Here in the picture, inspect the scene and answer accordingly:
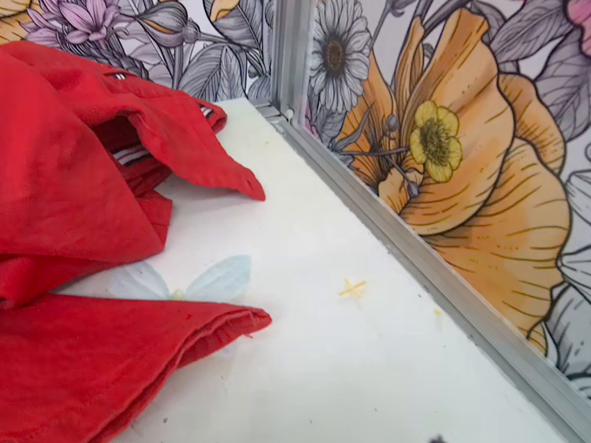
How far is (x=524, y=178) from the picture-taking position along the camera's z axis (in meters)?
0.315

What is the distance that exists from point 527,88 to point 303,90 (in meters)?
0.294

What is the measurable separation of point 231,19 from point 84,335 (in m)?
0.407

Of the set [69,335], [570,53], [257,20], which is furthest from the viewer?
[257,20]

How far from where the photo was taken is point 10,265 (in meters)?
0.183

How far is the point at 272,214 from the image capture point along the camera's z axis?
34.5 cm

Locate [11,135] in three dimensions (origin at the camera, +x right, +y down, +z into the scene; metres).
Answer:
(-0.131, -0.037, 0.166)

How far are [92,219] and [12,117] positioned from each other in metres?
0.063

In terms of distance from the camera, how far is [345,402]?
0.749 ft

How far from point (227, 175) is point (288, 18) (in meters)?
0.259

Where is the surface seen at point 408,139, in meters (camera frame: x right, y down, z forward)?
(0.099, -0.070, 0.403)

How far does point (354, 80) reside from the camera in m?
0.455

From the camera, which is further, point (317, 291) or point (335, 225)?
point (335, 225)

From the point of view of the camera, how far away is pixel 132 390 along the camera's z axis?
163 millimetres

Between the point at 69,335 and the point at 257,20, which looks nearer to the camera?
the point at 69,335

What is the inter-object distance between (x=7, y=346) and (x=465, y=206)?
34.1 cm

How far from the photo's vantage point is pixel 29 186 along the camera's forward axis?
0.171 meters

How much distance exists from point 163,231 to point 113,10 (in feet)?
0.872

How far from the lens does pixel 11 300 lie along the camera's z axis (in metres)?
0.192

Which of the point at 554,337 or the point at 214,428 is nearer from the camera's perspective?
the point at 214,428

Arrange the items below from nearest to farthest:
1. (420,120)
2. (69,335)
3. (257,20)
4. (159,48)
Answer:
(69,335) < (420,120) < (159,48) < (257,20)

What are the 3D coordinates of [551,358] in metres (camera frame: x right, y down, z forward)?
(0.177, 0.092, 0.325)

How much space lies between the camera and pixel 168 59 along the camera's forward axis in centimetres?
47.0
